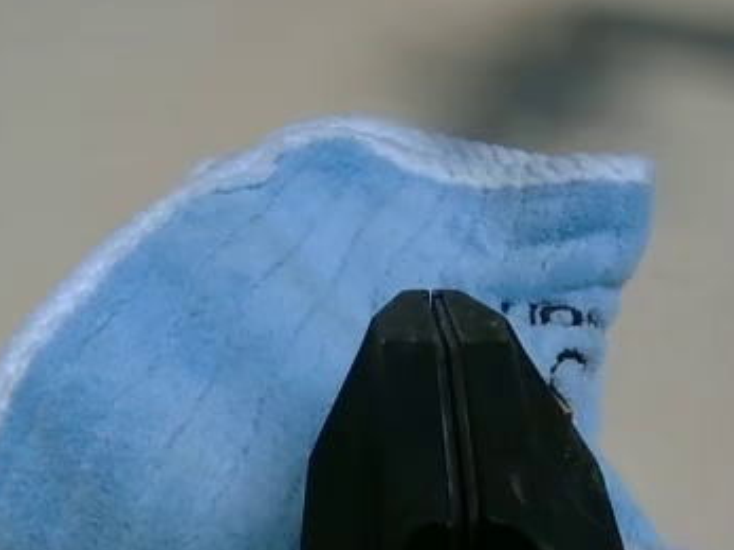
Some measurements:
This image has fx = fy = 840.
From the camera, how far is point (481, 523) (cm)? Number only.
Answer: 8.2
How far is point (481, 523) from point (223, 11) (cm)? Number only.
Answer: 35.2
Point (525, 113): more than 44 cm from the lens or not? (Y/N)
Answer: N
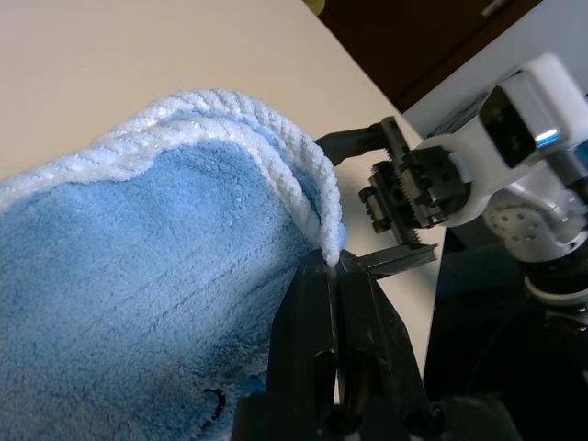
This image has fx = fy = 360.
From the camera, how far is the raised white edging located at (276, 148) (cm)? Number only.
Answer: 13.0
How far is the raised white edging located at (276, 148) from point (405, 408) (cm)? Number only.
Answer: 9.3
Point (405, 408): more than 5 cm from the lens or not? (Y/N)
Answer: Y
